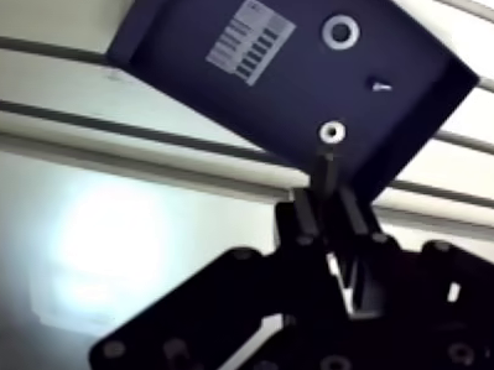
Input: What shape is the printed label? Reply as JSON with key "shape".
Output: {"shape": "rectangular"}
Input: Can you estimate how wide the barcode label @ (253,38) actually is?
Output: 1.4 inches
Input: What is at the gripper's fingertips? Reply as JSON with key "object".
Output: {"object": "a small silver ring"}
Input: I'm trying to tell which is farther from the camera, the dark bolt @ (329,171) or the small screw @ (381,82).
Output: The small screw
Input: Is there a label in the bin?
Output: Yes, there is a white printed label in the bin.
